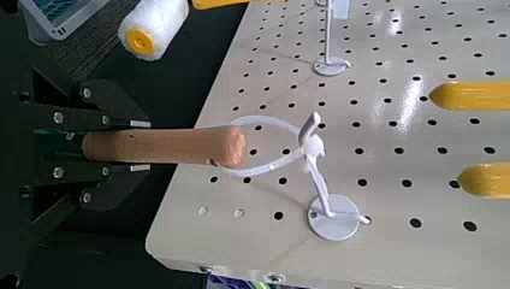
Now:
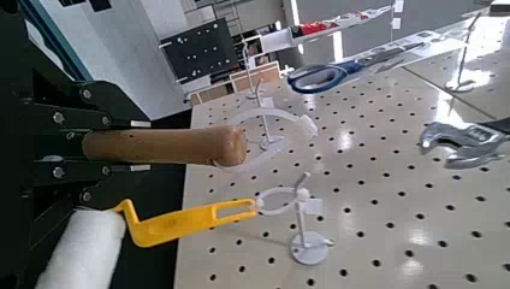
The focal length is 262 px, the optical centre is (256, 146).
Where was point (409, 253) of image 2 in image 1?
[416, 79]
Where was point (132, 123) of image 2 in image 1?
on the gripper
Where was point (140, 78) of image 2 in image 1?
out of view
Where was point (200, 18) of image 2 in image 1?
out of view
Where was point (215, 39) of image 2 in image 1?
out of view
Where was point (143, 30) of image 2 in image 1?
out of view
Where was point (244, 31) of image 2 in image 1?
out of view
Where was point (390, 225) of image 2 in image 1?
[410, 62]
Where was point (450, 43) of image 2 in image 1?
out of view
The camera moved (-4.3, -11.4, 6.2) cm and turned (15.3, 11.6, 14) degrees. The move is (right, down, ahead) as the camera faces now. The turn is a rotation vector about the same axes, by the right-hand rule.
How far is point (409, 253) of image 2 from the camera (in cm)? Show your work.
In image 1: (416, 79)
Lens distortion: small
With the camera's turn undone = (416, 79) rotated by (-15.3, -11.6, -14) degrees = (336, 127)
Parallax in y = 127 - 253 = -126 px
Pixels from centre = 127 - 146 = -19 px
Depth = (focal length * move down - pixels from centre * move ahead) / parallax = (262 * (-11.4) - (-19) * 6.2) / (-126) = (-2986.8 - (-117.8)) / (-126) = -2869 / (-126) = 22.8 cm
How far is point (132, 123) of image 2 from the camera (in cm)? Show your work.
In image 1: it moves with the camera, so can't triangulate
Estimated depth: about 12.7 cm
